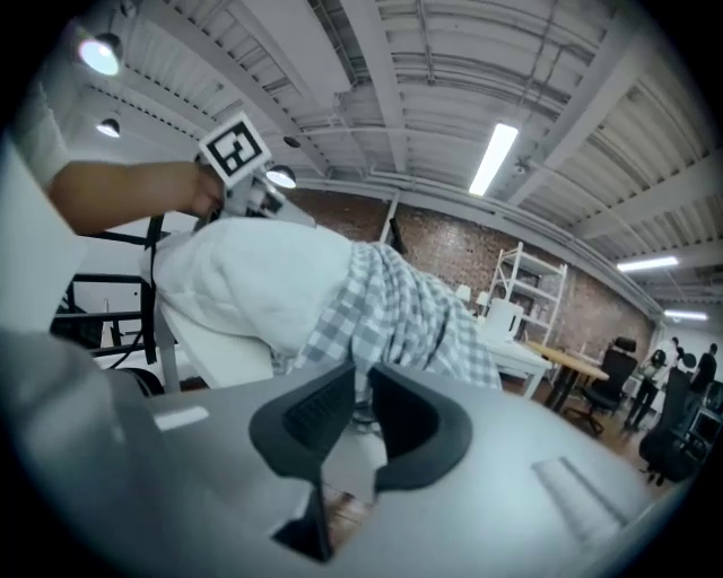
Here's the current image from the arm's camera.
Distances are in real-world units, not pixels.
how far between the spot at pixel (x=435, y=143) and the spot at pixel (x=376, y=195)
Around 1.48 m
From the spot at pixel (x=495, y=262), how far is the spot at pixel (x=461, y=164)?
Around 1.72 m
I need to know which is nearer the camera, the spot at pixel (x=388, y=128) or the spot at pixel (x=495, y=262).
The spot at pixel (x=388, y=128)
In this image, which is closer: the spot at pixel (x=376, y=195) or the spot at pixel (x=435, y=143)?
The spot at pixel (x=435, y=143)
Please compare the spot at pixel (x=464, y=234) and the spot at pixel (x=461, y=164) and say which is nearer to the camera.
The spot at pixel (x=461, y=164)
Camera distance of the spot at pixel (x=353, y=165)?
Around 3.21 m
